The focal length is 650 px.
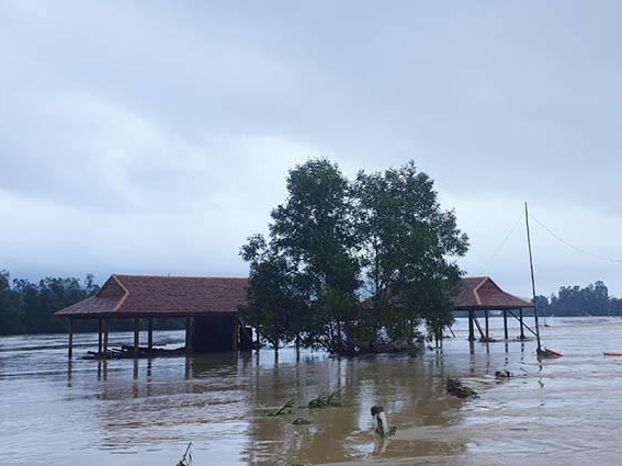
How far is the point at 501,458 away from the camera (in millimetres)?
9438

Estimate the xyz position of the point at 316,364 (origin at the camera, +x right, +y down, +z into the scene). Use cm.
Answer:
(25, 585, 2901)

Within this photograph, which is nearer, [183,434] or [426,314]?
[183,434]

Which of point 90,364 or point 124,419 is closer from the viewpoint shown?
point 124,419

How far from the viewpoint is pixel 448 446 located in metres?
10.4

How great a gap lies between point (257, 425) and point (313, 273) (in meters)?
17.5

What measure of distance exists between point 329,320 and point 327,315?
831mm

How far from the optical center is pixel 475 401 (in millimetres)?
15087

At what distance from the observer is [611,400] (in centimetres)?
1443

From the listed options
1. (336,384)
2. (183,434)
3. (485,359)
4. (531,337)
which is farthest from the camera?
(531,337)

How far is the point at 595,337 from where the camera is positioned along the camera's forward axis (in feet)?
163

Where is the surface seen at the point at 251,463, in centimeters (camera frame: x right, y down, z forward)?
(-89, 349, 993)

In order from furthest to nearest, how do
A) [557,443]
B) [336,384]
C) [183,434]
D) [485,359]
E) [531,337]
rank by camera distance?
[531,337]
[485,359]
[336,384]
[183,434]
[557,443]

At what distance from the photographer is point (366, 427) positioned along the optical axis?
12.5 metres

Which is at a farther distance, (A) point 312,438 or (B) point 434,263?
(B) point 434,263

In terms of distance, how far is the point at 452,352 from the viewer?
35335 mm

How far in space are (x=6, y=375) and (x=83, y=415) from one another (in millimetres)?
14099

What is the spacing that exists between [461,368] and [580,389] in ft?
26.3

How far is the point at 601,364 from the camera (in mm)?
23771

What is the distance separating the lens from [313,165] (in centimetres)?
3219

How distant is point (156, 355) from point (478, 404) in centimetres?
2411

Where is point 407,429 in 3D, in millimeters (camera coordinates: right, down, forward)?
(1808, 3677, 12141)

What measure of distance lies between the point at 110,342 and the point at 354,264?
1432 inches
